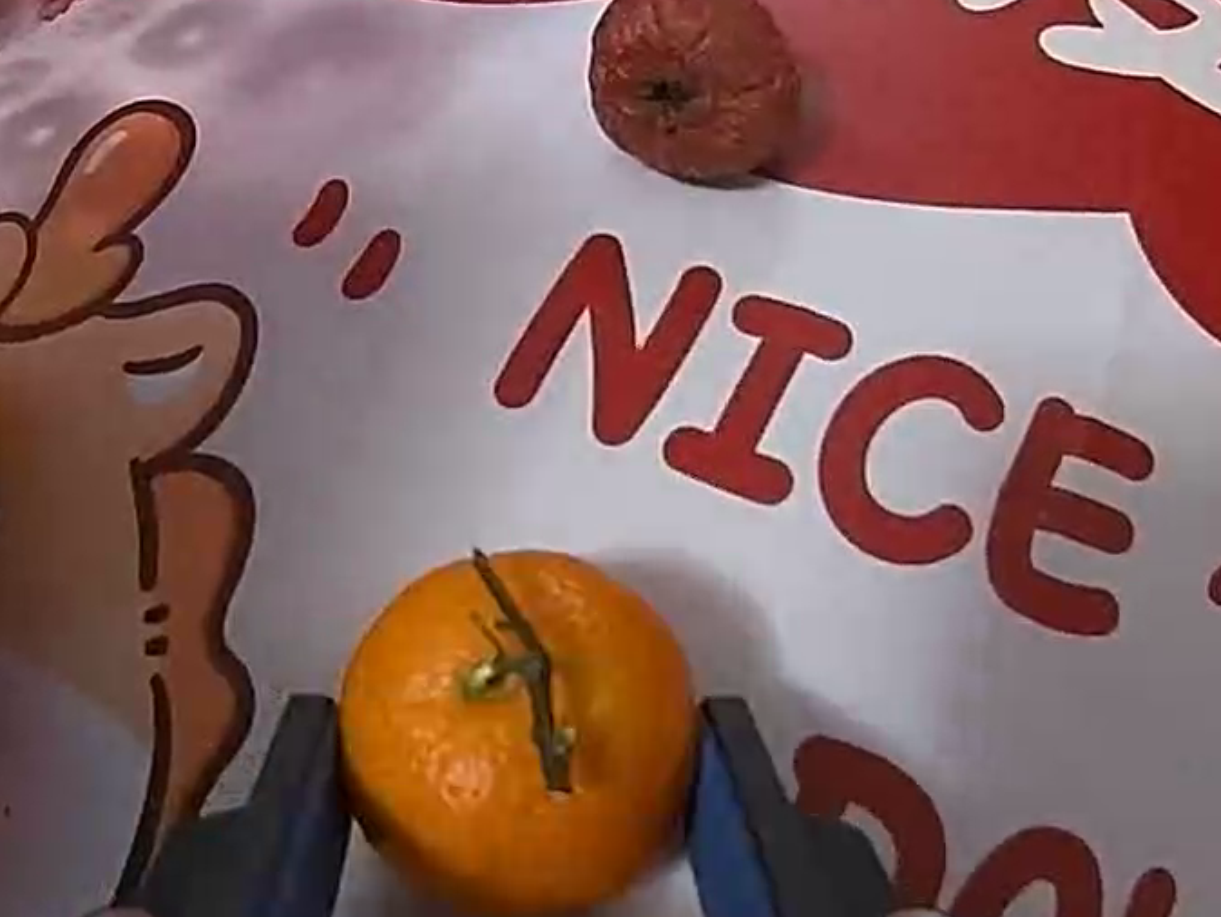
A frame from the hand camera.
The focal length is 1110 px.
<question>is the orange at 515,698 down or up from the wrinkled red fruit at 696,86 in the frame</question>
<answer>Down.</answer>
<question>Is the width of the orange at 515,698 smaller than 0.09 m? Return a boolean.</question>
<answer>True</answer>
